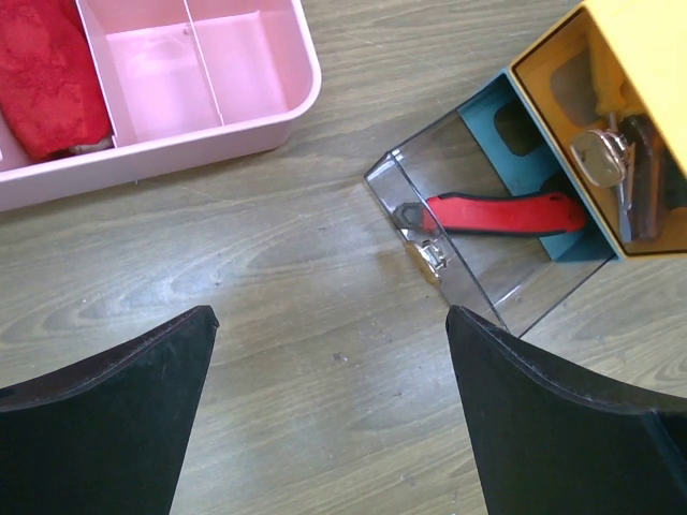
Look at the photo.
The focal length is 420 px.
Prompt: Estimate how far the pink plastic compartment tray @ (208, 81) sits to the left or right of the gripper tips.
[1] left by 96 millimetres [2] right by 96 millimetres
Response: 1

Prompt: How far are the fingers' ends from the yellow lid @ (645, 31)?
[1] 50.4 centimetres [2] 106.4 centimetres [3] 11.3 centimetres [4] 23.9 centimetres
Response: 4

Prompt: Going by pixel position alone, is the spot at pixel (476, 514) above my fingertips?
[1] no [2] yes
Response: 1

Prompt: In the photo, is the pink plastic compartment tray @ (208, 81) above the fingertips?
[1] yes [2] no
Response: 1

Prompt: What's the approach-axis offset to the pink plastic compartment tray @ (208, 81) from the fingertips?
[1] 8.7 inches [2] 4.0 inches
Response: 1

